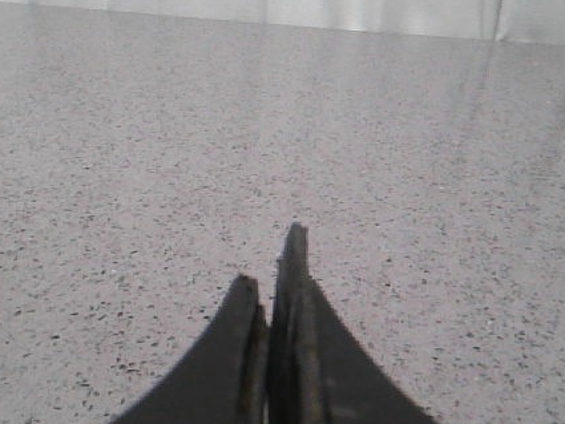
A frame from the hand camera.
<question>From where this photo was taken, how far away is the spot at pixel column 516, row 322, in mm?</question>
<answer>About 260 millimeters.</answer>
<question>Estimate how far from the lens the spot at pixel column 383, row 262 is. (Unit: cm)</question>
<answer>About 29.2 centimeters.</answer>
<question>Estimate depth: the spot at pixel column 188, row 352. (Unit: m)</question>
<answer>About 0.093 meters.</answer>
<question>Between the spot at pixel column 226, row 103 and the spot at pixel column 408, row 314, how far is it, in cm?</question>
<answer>About 26.0 centimeters.</answer>
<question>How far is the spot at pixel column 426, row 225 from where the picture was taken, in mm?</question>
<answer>About 326 millimeters.</answer>
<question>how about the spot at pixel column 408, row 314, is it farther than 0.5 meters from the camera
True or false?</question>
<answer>False.</answer>
